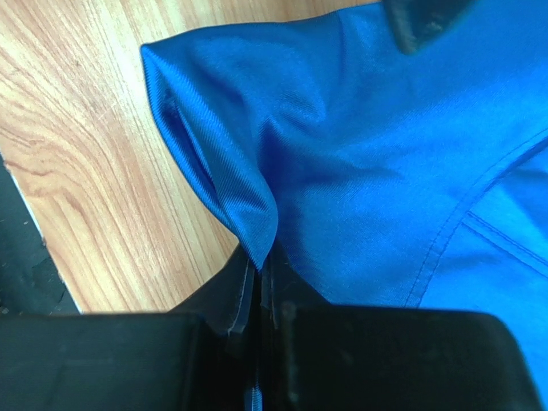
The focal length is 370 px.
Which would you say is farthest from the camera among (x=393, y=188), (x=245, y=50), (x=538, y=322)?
(x=538, y=322)

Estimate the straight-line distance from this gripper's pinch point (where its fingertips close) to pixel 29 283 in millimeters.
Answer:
107

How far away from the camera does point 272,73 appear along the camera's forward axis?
0.417 feet

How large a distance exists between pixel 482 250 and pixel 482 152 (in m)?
0.042

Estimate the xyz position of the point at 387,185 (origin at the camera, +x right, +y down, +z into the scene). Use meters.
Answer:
(0.044, -0.008, 0.144)

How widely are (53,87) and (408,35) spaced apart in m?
0.132

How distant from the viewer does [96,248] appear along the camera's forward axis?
0.146 metres

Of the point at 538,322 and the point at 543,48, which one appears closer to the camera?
the point at 543,48

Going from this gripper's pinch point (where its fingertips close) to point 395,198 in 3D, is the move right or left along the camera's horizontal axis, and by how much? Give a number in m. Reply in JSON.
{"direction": "right", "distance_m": 0.055}

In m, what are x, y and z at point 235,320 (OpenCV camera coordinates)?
(-0.007, 0.022, 0.069)

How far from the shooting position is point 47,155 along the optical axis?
0.136m

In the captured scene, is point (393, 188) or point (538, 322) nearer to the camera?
point (393, 188)

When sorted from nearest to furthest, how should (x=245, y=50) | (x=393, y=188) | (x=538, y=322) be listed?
(x=245, y=50)
(x=393, y=188)
(x=538, y=322)

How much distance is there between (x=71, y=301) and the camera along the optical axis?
164 millimetres

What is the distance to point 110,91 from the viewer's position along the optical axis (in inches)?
5.30

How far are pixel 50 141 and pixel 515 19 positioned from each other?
0.584 feet

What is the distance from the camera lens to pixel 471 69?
0.449ft

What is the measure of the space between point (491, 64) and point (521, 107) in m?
0.020

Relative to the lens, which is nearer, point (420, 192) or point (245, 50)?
point (245, 50)

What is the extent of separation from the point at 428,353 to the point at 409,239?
4.94 inches

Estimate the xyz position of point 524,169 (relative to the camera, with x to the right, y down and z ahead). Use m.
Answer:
(0.102, -0.014, 0.153)

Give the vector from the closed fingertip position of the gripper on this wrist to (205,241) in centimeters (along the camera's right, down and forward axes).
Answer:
(-2.1, -0.2, 0.3)

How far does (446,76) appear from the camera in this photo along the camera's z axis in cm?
13.7

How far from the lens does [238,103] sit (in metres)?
0.127

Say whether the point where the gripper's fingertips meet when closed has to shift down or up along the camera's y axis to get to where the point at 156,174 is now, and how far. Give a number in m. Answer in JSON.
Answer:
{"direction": "up", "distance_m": 0.029}

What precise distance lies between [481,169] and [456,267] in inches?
1.63

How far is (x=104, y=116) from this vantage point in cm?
13.6
